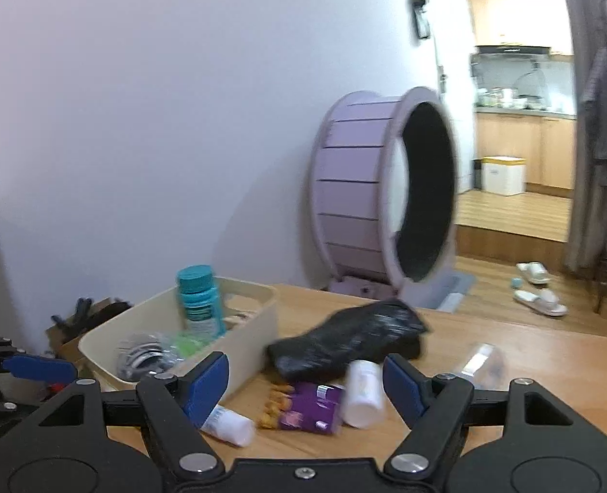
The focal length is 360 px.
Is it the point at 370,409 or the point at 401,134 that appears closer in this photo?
the point at 370,409

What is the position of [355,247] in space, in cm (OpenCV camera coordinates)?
(16.9, 0.4, 117.2)

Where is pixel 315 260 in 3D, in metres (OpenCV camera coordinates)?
(0.048, 0.058, 1.448)

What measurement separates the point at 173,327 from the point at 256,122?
857 mm

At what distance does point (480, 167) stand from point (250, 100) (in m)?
2.47

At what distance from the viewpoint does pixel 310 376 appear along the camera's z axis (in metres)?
0.31

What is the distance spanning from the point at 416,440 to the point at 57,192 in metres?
0.88

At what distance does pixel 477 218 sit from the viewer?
205.6cm

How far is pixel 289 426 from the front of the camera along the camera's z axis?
0.27 metres

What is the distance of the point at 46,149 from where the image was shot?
0.65m

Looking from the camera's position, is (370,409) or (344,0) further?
(344,0)

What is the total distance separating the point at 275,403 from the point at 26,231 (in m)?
0.72

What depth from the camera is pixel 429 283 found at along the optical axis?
1.41m

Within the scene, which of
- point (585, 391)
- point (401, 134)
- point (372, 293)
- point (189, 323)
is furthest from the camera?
point (401, 134)

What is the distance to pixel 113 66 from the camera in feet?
2.38

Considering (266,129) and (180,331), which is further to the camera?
(266,129)

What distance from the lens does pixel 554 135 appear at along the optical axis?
2475 mm

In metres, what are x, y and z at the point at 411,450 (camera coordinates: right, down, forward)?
(0.021, 0.039, 0.060)

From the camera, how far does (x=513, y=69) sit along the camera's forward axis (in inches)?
110.92

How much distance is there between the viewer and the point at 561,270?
5.149 ft

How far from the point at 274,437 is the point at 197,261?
82.7cm

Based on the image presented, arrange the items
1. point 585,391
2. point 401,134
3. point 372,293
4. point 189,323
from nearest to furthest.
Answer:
point 585,391, point 189,323, point 372,293, point 401,134

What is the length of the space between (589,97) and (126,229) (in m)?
1.77
